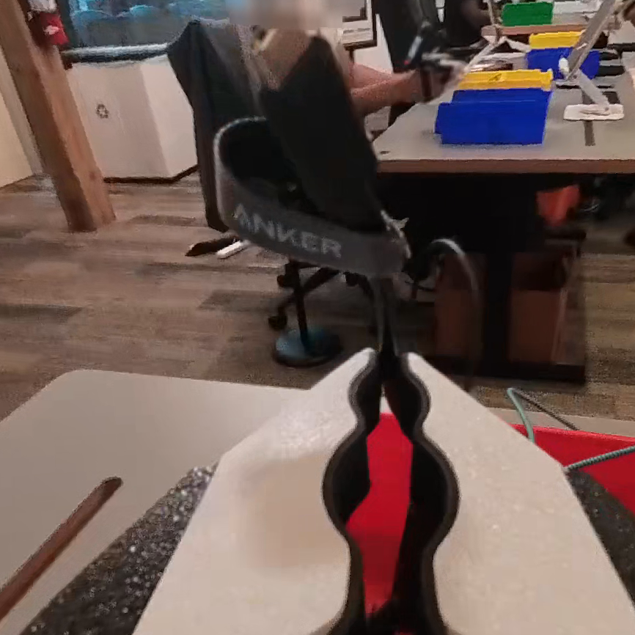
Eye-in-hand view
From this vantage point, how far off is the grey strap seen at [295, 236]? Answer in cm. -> Approximately 11.4 cm.
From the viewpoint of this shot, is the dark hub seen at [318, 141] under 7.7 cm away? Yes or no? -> No
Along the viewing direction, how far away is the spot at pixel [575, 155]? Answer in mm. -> Around 1448 mm.
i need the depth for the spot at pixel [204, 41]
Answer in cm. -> It's about 191.7 cm away.
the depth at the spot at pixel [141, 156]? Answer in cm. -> Maybe 448.5 cm.
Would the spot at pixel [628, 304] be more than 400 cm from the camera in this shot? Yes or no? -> No
